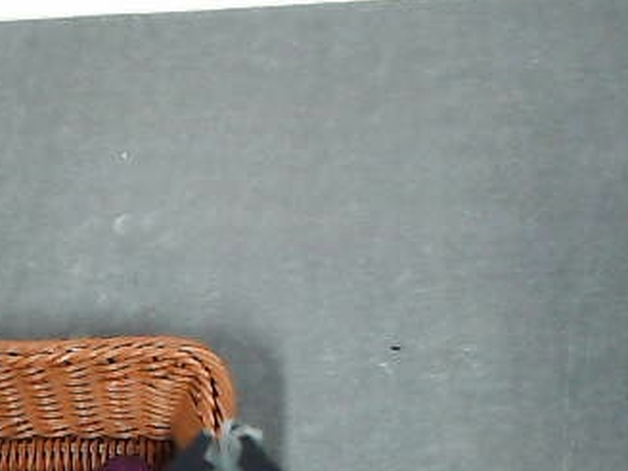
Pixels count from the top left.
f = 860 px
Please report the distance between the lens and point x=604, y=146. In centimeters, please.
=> Depth: 57.5 centimeters.
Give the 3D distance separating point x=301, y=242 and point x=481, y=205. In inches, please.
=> Estimated: 4.5 inches.
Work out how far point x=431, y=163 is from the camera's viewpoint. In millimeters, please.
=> About 571 millimeters.
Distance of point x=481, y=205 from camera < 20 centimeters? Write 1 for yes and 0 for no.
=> 0
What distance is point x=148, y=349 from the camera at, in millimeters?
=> I'd estimate 419 millimeters.
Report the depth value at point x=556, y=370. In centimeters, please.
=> I'd say 48.5 centimeters.
